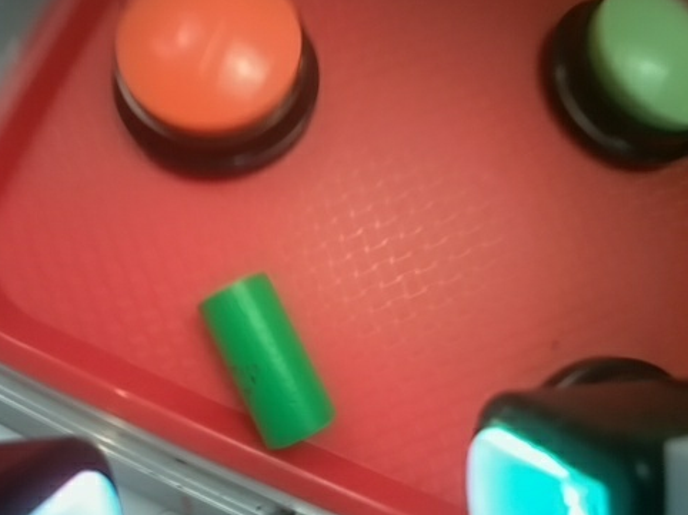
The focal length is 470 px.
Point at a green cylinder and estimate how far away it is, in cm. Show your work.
Position in the image: (266, 361)
Edges: (232, 380), (301, 345)
Apparent span = √((301 - 232)² + (380 - 345)²) = 77 px
True span ≈ 2.9 cm
Distance from the camera = focal length · true span / apparent span = 470 · 2.9 / 77 = 17.7 cm
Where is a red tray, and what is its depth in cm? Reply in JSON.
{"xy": [53, 248], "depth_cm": 19.8}
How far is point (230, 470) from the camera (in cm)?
19.0
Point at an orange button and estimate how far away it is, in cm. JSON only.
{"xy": [209, 44], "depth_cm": 17.5}
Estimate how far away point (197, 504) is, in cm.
19.0
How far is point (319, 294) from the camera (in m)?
0.20
